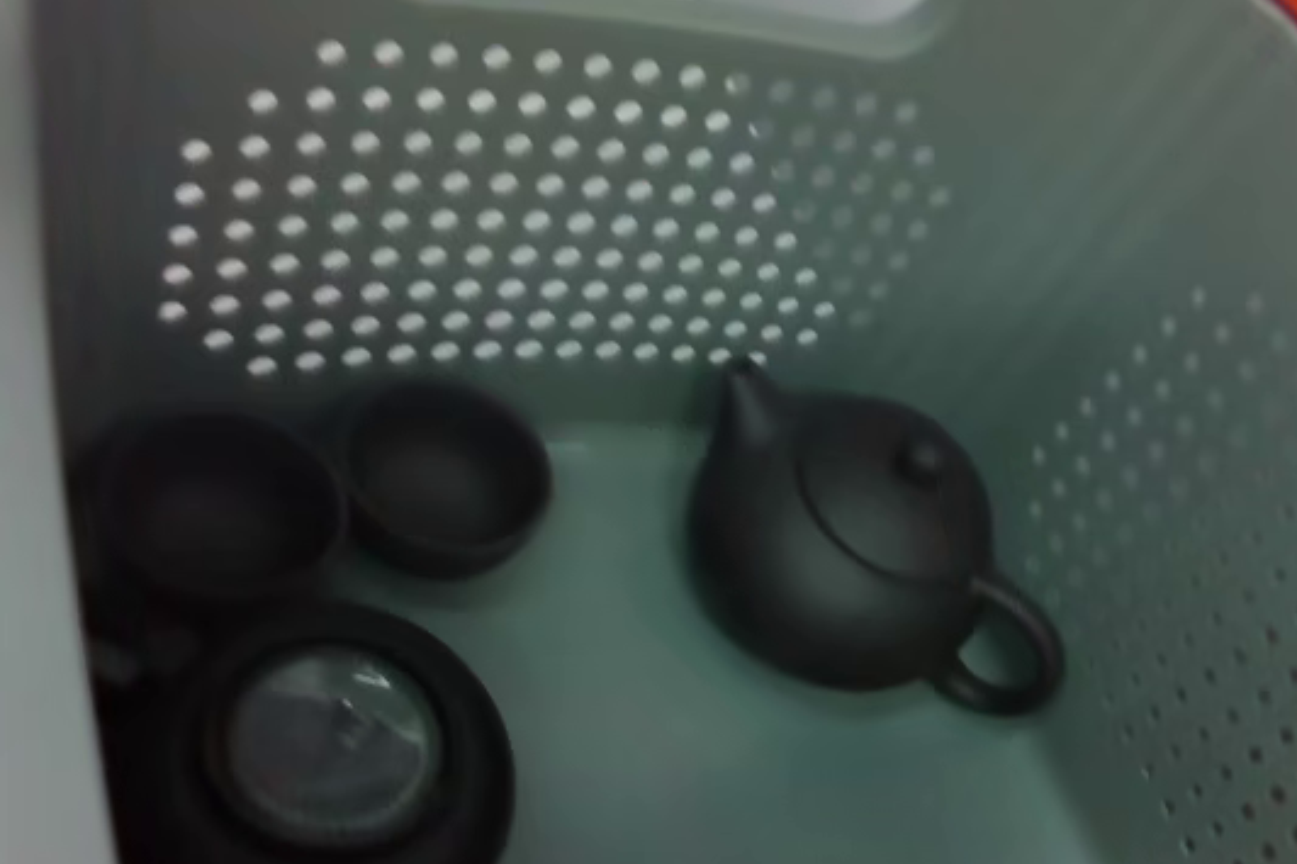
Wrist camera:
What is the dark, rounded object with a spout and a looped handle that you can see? It is a teapot with a lid.
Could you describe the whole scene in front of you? I'm looking down into a green basket with rows of small holes in its walls. A black teapot lies on the right, and two dark cups or small bowls sit on the left. Below them is another round, dark object with a shiny, greyish circle in its middle.
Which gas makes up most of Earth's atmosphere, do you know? Nitrogen
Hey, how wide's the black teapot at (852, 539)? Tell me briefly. About 3.3 inches.
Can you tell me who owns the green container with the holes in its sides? I can't tell who owns it from what I can see.
